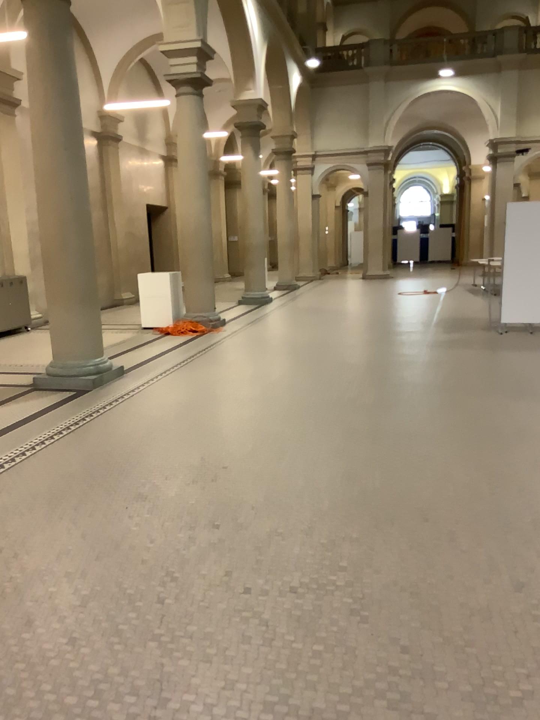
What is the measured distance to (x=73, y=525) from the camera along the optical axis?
324 centimetres

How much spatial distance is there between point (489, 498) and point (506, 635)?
122 cm

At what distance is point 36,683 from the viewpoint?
209 centimetres

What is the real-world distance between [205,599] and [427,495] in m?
1.53

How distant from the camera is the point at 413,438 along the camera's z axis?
14.5 feet

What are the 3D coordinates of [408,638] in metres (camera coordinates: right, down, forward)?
(0.52, 1.08, 2.24)

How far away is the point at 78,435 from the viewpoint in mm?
4754

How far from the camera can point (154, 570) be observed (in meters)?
2.77

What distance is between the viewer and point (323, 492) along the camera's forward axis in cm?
356

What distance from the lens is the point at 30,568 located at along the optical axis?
2.83 meters

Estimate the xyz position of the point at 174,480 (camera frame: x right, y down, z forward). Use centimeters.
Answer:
(-61, 83, 383)

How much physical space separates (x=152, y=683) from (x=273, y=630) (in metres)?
0.50

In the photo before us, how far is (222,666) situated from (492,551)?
1.42 meters

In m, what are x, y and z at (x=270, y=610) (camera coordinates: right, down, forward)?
(0.00, 1.06, 2.44)

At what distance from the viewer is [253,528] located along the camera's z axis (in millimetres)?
3150

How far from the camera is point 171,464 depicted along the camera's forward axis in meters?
4.12
